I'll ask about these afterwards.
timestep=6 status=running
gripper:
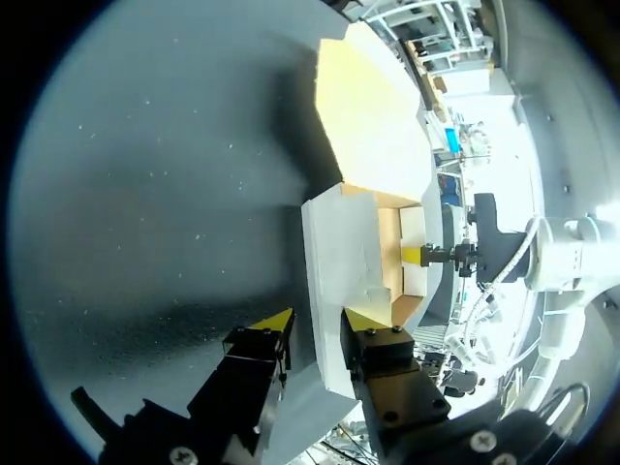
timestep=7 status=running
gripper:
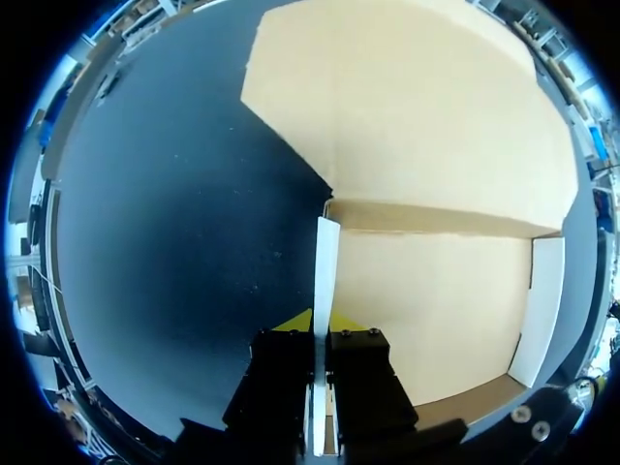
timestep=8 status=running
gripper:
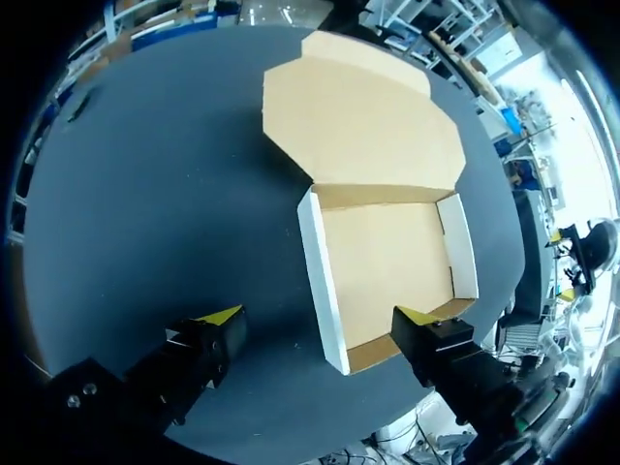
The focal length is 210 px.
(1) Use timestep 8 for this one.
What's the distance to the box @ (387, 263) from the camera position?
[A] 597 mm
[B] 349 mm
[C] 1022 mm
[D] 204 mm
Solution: D
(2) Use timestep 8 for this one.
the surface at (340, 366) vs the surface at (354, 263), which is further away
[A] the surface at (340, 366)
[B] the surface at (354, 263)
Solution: B
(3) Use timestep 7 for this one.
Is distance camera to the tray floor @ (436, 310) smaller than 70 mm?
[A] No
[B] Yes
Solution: A
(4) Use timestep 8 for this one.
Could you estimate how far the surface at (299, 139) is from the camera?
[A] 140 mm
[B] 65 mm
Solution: A
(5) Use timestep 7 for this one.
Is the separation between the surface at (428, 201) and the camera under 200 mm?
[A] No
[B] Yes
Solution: B
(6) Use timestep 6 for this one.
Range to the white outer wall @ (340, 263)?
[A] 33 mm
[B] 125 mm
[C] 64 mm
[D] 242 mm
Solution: B
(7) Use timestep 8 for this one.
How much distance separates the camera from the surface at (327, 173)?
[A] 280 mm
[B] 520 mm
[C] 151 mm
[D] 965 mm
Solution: C
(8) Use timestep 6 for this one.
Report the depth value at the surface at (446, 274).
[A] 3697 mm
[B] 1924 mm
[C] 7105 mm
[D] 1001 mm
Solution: D
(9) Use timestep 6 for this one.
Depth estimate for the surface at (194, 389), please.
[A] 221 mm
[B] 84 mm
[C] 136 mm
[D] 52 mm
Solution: B
